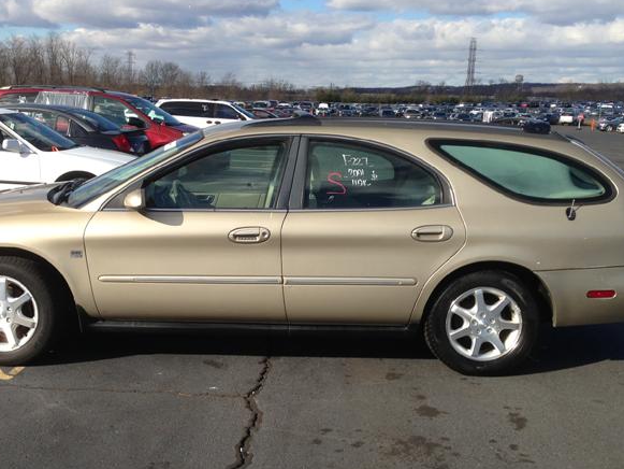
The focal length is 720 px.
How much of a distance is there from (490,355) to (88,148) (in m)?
6.94

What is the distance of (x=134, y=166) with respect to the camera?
15.7 feet

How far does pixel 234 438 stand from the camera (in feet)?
12.0

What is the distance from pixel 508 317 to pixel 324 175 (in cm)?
143

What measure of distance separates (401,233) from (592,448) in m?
1.52

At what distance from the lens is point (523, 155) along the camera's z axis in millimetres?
4638

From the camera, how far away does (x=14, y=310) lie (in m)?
4.42

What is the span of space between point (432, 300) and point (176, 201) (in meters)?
1.70

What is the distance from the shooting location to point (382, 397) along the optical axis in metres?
4.22

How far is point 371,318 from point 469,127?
56.9 inches

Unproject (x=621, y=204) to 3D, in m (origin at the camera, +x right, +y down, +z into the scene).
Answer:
(1.90, -0.18, 4.51)

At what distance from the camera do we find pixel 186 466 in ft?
11.0

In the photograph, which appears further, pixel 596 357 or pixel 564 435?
pixel 596 357

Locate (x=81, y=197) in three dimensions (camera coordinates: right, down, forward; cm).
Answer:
(-151, -24, 463)

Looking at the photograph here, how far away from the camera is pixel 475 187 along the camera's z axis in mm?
4448

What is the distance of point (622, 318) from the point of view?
4548mm

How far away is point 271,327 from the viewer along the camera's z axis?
4447 mm

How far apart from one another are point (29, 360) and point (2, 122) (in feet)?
18.6

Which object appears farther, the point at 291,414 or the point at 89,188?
the point at 89,188

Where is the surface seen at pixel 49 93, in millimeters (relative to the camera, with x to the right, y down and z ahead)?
(-5465, -2947, 14708)

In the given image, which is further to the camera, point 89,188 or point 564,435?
point 89,188
